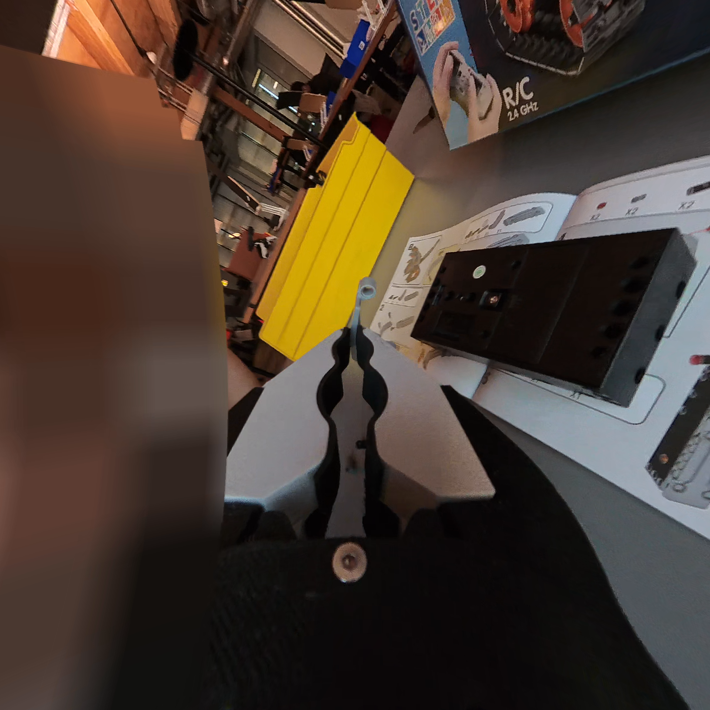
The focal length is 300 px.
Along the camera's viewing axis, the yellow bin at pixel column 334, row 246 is 36.7 cm out.
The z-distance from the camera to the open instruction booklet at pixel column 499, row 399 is 15.2 cm.
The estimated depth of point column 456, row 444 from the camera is 7.6 cm.
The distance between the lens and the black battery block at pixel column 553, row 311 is 11.7 cm.
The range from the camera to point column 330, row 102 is 301.0 cm.
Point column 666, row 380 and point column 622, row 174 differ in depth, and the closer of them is point column 666, row 380.
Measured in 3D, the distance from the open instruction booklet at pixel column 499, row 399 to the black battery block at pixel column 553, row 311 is 5.3 cm.
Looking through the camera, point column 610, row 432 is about 10.9 cm away.
